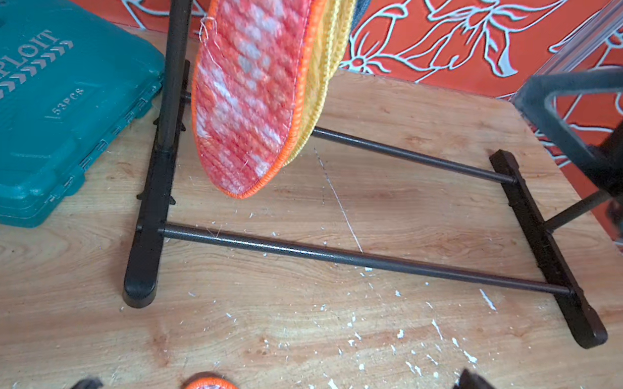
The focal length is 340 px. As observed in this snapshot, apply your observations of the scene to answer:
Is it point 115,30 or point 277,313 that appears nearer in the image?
point 277,313

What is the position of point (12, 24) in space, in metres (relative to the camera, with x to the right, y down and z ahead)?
(-0.307, -0.163, 0.313)

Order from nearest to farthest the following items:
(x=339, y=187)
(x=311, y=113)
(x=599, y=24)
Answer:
1. (x=311, y=113)
2. (x=339, y=187)
3. (x=599, y=24)

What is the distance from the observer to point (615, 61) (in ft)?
2.526

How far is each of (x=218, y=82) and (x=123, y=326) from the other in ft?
0.709

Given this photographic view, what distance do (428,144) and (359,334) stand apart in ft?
1.195

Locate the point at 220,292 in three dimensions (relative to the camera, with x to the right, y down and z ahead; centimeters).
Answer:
(-8.9, 8.9, 31.9)

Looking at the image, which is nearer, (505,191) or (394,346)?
(394,346)

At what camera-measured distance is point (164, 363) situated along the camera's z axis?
0.266m

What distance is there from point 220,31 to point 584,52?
915 mm

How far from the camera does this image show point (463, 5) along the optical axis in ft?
2.118

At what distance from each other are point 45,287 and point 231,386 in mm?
174

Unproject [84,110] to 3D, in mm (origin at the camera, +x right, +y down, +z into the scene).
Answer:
(-217, -75, 298)

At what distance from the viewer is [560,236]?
61.9 centimetres

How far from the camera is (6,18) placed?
1.029 ft

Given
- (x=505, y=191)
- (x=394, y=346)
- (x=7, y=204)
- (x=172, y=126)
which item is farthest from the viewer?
(x=505, y=191)

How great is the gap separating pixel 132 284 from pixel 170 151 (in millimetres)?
145

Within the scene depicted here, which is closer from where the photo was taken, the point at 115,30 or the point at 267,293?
the point at 267,293

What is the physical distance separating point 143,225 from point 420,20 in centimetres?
57.7

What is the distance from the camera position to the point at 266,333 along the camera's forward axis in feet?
1.043

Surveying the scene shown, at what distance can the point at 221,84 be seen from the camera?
0.172m

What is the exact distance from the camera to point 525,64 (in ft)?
2.683

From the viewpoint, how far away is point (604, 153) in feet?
0.604
